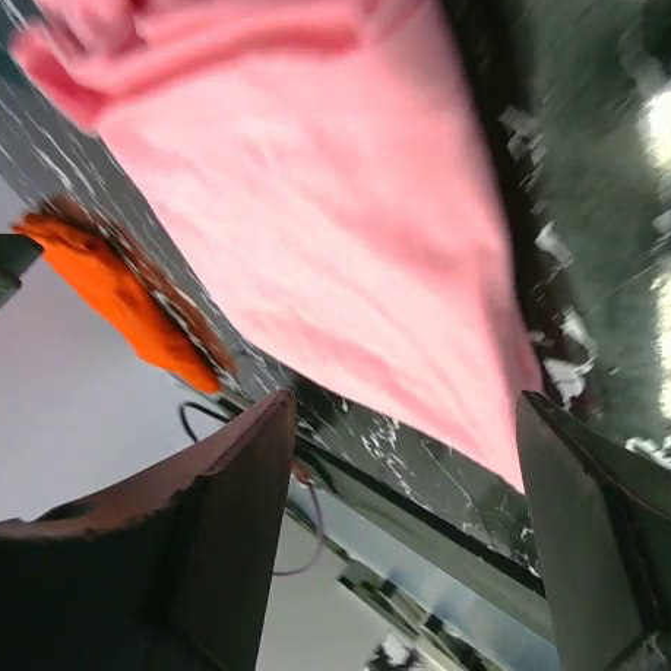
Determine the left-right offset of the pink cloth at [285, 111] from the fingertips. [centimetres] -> left 3.6 cm
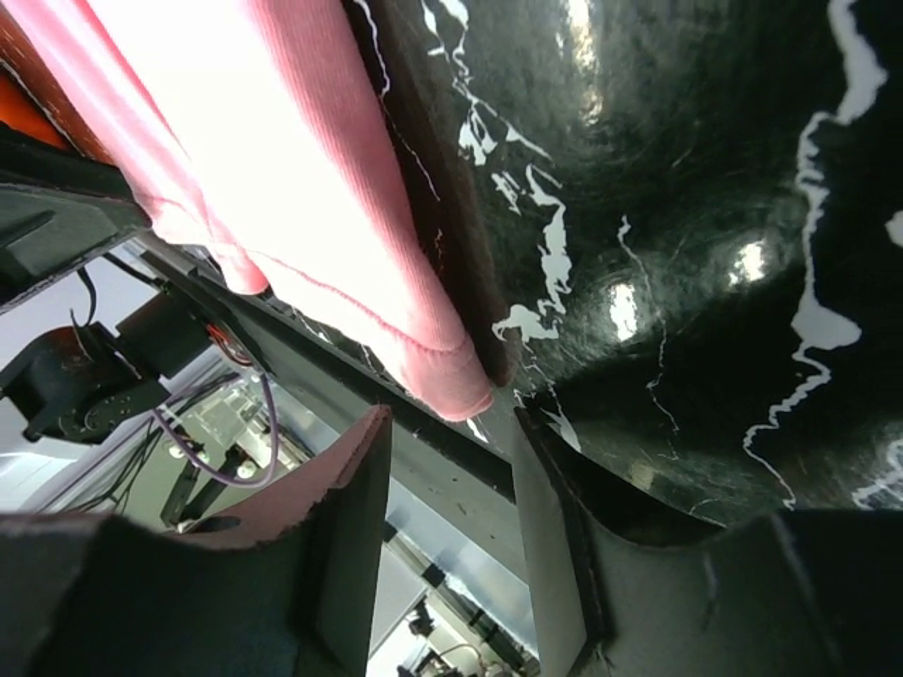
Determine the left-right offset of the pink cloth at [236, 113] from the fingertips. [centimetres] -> left 4.4 cm
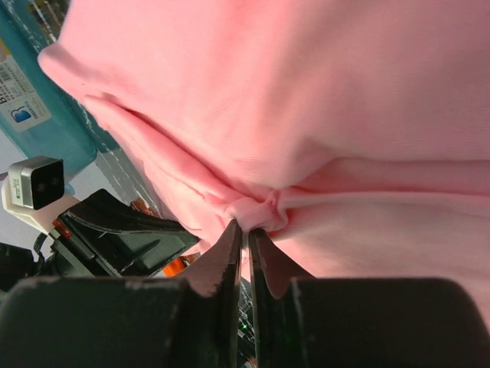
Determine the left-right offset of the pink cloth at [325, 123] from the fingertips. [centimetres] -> right 2.4 cm
